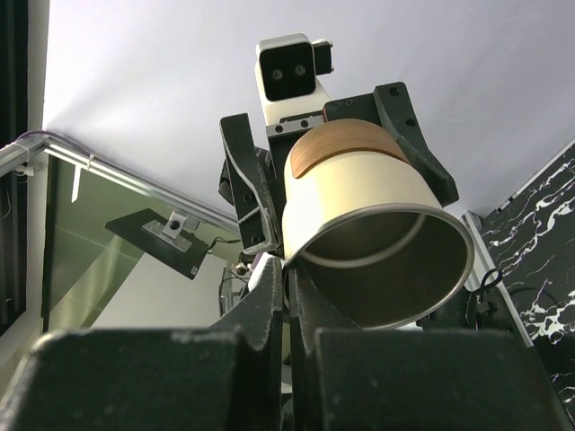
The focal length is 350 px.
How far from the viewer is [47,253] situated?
3.233 metres

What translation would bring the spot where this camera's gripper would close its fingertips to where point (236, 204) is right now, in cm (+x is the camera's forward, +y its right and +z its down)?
(10.2, -3.7, -3.0)

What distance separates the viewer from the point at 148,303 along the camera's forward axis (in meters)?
2.296

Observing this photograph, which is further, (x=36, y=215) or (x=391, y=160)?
(x=36, y=215)

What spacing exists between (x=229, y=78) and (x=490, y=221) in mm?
576

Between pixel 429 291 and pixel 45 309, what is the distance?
4498mm

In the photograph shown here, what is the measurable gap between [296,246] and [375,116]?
0.164 meters

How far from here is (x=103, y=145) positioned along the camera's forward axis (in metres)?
0.783

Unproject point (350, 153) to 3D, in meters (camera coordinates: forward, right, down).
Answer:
(0.159, 0.027, -0.030)

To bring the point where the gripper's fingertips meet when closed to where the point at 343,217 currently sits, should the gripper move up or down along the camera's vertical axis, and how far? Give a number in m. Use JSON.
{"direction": "up", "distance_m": 0.020}

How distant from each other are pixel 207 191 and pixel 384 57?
46.5cm

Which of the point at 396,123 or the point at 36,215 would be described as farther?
the point at 36,215

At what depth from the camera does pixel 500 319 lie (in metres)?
0.557

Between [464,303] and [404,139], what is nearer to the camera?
[404,139]

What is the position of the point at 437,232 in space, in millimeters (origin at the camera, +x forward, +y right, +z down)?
(172, 72, 6)

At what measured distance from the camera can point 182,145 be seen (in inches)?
29.68

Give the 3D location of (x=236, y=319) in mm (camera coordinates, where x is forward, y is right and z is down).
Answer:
(83, -13, 24)

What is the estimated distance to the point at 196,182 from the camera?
809mm

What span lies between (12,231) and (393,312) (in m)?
3.394

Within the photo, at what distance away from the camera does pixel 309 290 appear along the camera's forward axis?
11.0 cm

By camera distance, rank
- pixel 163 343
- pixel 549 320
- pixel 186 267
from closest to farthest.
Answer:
pixel 163 343 < pixel 549 320 < pixel 186 267

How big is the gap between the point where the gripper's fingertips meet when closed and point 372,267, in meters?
0.066

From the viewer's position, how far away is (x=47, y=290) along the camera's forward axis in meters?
3.552

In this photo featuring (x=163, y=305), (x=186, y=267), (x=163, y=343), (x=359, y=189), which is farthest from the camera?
(x=163, y=305)

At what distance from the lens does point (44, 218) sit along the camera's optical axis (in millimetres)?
2747

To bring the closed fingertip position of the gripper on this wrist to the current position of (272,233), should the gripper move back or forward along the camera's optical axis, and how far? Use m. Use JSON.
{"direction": "forward", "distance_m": 0.040}

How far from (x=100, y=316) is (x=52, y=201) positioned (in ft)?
4.275
